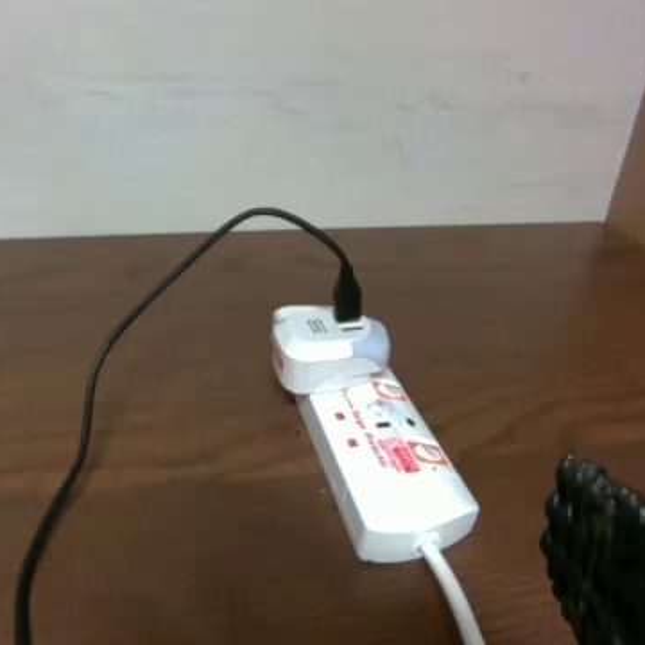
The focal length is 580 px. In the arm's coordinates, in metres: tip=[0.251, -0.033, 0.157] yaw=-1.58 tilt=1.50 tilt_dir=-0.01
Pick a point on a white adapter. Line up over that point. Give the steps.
White adapter: at (330, 355)
Going straight down, the gripper lands: below the picture
Offset right in the picture ~ 0.050 m
Offset up in the picture ~ 0.222 m
Picture right, in the arm's axes = (cos(yaw), sin(yaw)) = (cos(-1.58), sin(-1.58)) = (-0.009, -1.000)
Picture up, in the arm's axes = (-sin(yaw), cos(yaw)) = (1.000, -0.009)
Move = offset right * picture right + offset up * picture up = 0.050 * (-0.009, -1.000) + 0.222 * (1.000, -0.009) = (0.222, -0.052) m
New position = tip + move = (0.251, -0.033) + (0.222, -0.052) = (0.473, -0.085) m
Distance to move = sqrt(0.222**2 + (-0.052)**2) = 0.228 m
Lined up before moving (within 0.02 m)? 0.228 >= 0.02, so no
